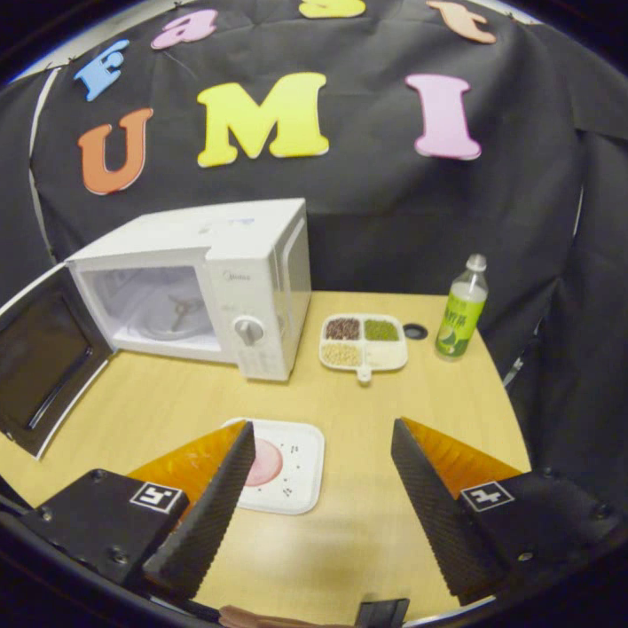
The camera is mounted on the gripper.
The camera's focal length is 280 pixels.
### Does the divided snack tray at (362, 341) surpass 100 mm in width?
yes

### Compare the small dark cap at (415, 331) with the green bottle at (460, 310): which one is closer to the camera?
the green bottle

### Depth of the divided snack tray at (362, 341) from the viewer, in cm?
52.0 cm

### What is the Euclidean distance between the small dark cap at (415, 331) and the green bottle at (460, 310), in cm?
16.2 cm

